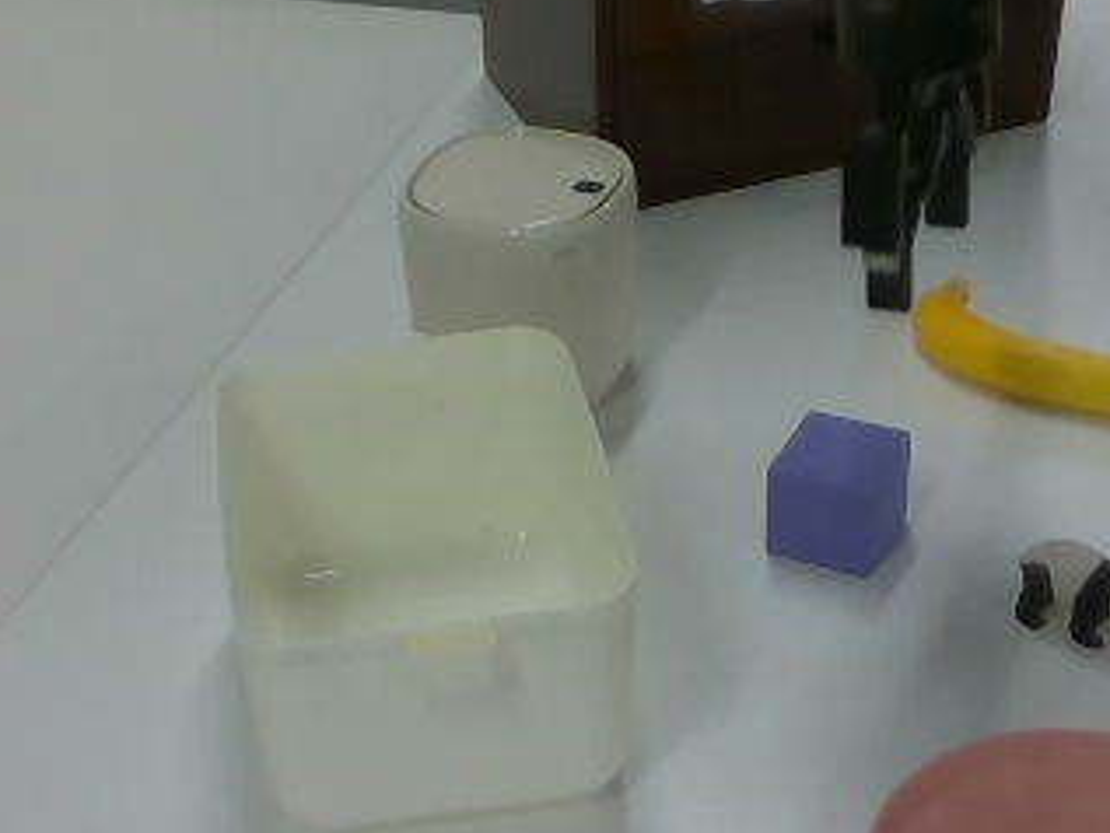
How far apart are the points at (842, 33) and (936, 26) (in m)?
0.05
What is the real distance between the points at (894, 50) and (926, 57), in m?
0.01
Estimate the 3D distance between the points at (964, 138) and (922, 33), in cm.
10.2
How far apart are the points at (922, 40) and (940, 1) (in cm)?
1.9
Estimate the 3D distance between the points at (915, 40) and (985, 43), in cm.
3.6
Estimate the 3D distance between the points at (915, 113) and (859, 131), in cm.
3.3
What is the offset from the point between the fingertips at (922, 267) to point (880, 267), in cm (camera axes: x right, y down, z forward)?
-3.2, 0.6, -5.2
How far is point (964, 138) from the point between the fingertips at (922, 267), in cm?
6.7
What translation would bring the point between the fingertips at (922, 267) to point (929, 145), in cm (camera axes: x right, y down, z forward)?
-1.2, -5.0, -6.9
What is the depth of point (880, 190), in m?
0.98
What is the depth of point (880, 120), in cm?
99.0
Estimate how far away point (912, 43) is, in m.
0.97
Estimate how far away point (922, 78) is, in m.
0.98
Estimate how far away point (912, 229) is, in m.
1.01
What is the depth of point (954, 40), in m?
0.97
